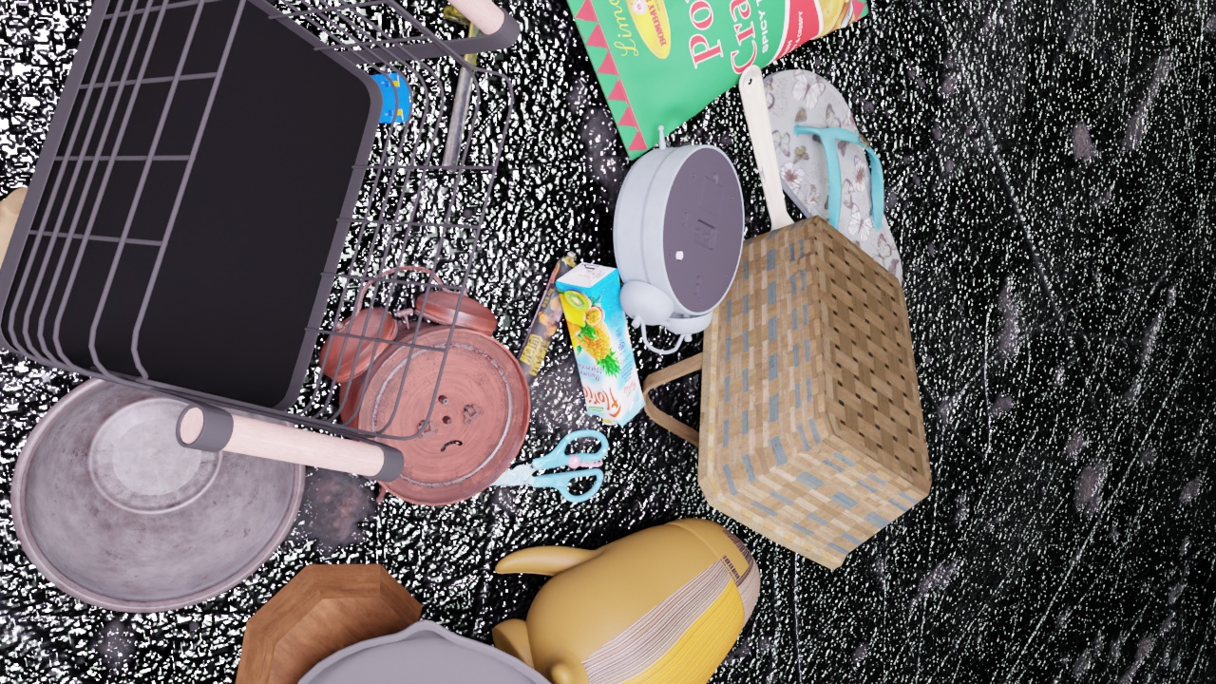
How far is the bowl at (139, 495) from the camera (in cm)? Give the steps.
Endpoints: (11, 495), (302, 495)
Actual size ~ 16.9 cm
Size in pixels = 302 - 11 = 291 px
Focal length ~ 870 px
Distance = focal length * actual size / size in pixels = 870 * 16.9 / 291 = 50.5 cm
